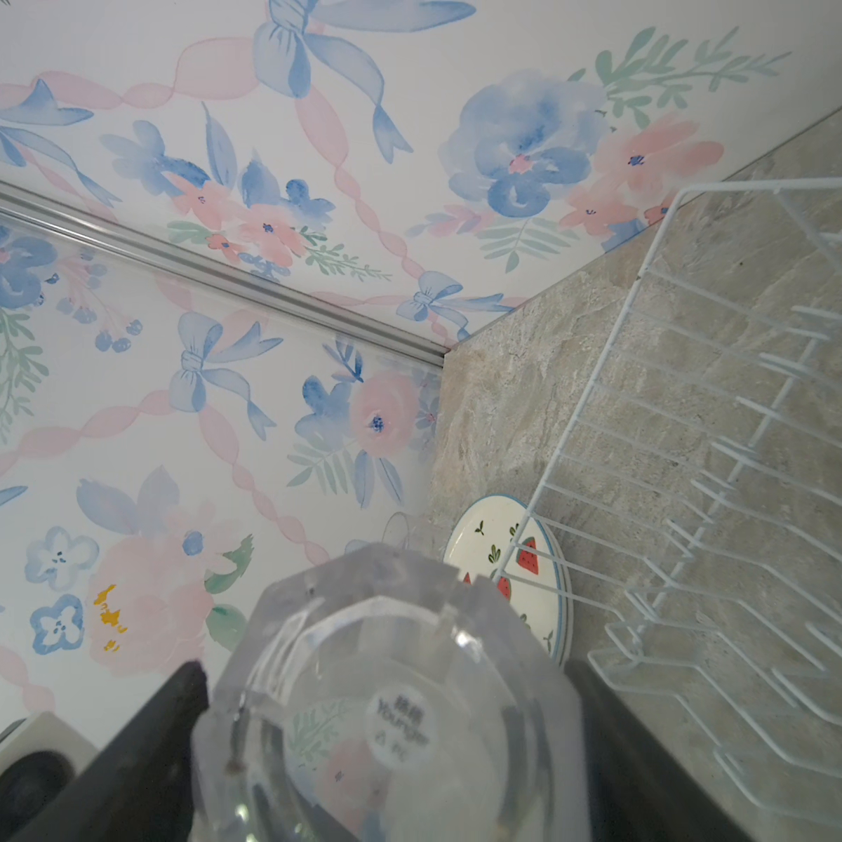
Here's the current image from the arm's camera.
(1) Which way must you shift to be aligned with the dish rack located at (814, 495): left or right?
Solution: right
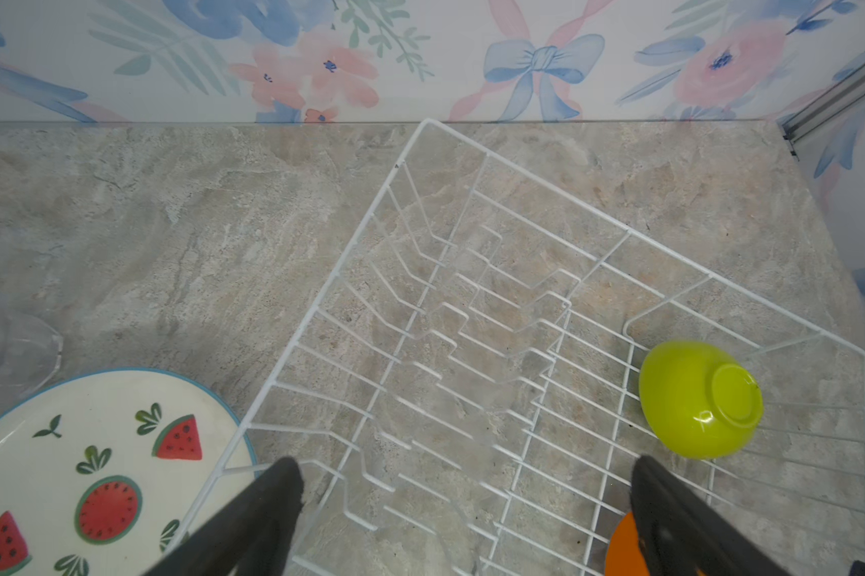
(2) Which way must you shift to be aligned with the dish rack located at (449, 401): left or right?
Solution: left
